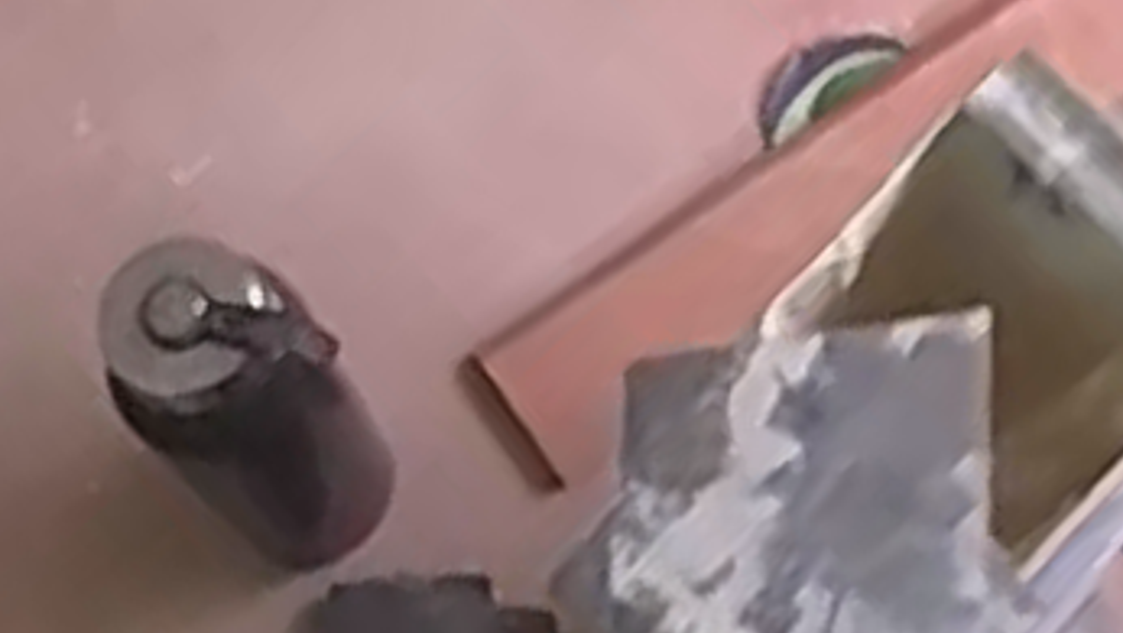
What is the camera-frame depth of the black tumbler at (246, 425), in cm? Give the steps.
Edges: (119, 266), (380, 525)
Actual size parallel to the image plane ≈ 15.8 cm
Size in pixels = √((380 − 119)² + (525 − 266)²) = 368 px
Focal length ≈ 2190 px
Distance from the camera = focal length × actual size ÷ size in pixels = 2190 × 15.8 ÷ 368 = 94.0 cm
